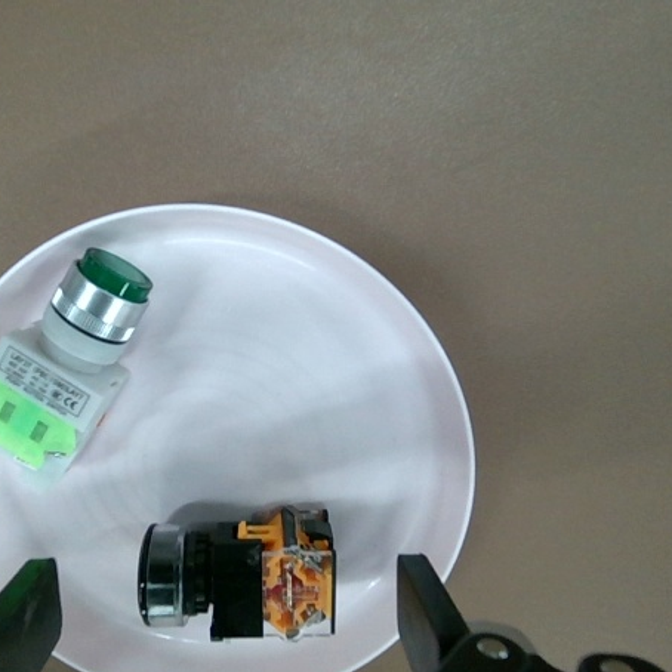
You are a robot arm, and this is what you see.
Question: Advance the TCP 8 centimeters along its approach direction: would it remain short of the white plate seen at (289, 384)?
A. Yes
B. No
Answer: B

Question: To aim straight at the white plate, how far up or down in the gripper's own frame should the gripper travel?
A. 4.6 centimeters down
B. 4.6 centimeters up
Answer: B

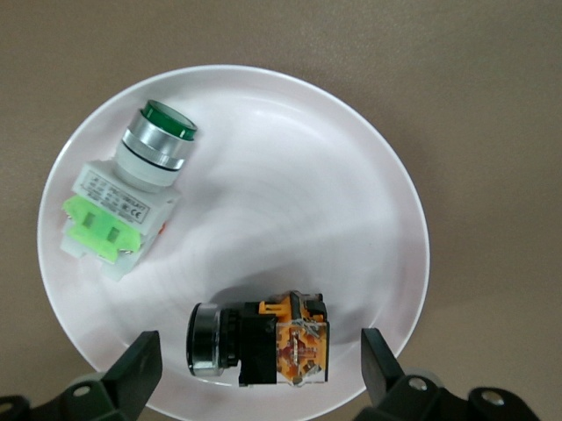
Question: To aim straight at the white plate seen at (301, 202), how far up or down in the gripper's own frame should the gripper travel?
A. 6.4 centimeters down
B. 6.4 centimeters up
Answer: B

